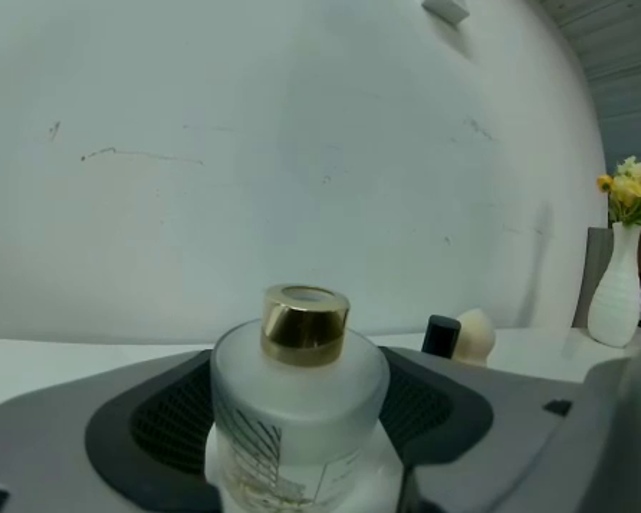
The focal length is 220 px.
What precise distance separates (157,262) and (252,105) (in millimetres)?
180

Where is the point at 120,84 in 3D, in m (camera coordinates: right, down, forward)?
(-0.203, -0.178, 0.128)

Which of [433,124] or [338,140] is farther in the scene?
[433,124]

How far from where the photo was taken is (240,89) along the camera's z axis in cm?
17.3

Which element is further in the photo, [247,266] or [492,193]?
[492,193]

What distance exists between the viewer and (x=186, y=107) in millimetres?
159

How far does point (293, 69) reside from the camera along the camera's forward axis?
0.186 meters

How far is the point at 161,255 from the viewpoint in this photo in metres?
0.173

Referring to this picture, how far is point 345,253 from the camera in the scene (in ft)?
0.766

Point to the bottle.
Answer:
(299,413)

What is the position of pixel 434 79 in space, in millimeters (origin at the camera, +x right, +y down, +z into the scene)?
(174, -255, 245)

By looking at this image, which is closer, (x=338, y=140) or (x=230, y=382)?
(x=230, y=382)

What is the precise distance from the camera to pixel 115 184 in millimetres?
148

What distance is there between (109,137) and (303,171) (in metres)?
0.203

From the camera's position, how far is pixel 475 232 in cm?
30.0

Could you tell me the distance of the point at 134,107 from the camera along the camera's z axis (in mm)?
140

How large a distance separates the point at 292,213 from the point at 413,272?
169mm

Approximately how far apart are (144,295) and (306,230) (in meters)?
0.176
